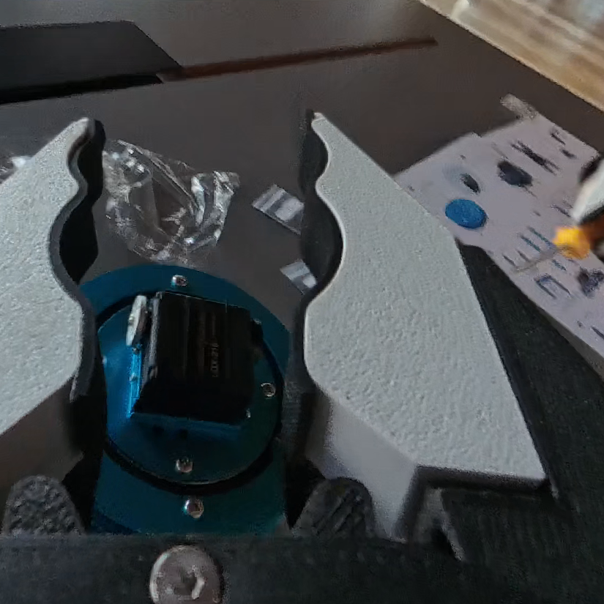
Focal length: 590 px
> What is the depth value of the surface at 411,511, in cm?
Approx. 7.3 cm.
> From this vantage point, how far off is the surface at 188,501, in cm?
Approx. 21.6 cm.
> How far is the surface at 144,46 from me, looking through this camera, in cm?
Approx. 55.4 cm.
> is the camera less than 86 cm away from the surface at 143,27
Yes.
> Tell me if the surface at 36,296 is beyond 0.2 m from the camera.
No.
